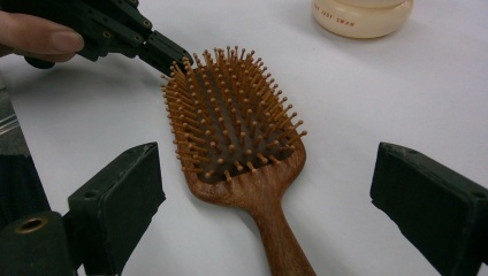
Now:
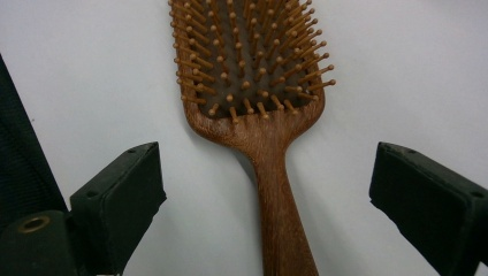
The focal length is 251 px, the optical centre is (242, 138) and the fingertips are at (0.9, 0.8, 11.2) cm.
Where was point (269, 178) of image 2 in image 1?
[270, 226]
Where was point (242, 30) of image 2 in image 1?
[223, 109]
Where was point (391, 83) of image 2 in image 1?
[362, 130]
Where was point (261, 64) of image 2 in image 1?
[242, 130]
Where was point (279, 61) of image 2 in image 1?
[255, 124]
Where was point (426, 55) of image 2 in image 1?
[384, 105]
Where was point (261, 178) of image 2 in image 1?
[263, 227]
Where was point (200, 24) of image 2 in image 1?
[191, 112]
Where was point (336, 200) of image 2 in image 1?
[341, 242]
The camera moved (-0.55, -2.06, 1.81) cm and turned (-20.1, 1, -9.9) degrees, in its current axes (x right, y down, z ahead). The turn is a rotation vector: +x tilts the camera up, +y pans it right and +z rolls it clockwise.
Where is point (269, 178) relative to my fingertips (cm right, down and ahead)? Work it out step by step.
Match in image 1: (270, 226)
Lens distortion: small
With the camera's turn undone = (270, 226) rotated by (20.1, -1, 9.9) degrees = (257, 138)
Parallax in y = 138 - 178 = -40 px
Pixels from centre = 138 - 138 = 0 px
Depth = (focal length * move down - pixels from centre * move ahead) / parallax = (251 * (-2.06) - 0 * 1.81) / (-40) = (-517.06 - 0) / (-40) = -517.06 / (-40) = 12.9 cm
Right of the camera = (x - centre x) * depth / focal length = (269 - 242) * 12.9 / 251 = 1.4 cm
Down from the camera = (y - centre y) * depth / focal length = (178 - 138) * 12.9 / 251 = 2.1 cm
Offset = (right, down, depth) - fingertips = (1.4, 2.1, 12.9) - (0.9, 0.8, 11.2) = (0.5, 1.3, 1.7) cm
Would closing now pinch that exact spot? maybe
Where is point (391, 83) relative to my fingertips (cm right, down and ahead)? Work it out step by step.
Match in image 1: (362, 130)
Lens distortion: small
With the camera's turn undone = (362, 130) rotated by (20.1, -1, 9.9) degrees = (371, 60)
Parallax in y = 60 - 83 = -23 px
Pixels from centre = 60 - 138 = -78 px
Depth = (focal length * move down - pixels from centre * move ahead) / parallax = (251 * (-2.06) - (-78) * 1.81) / (-23) = (-517.06 - (-141.18)) / (-23) = -375.88 / (-23) = 16.3 cm
Right of the camera = (x - centre x) * depth / focal length = (391 - 242) * 16.3 / 251 = 9.7 cm
Down from the camera = (y - centre y) * depth / focal length = (83 - 138) * 16.3 / 251 = -3.6 cm
Offset = (right, down, depth) - fingertips = (9.7, -3.6, 16.3) - (0.9, 0.8, 11.2) = (8.8, -4.4, 5.1) cm
Would closing now pinch that exact spot? no
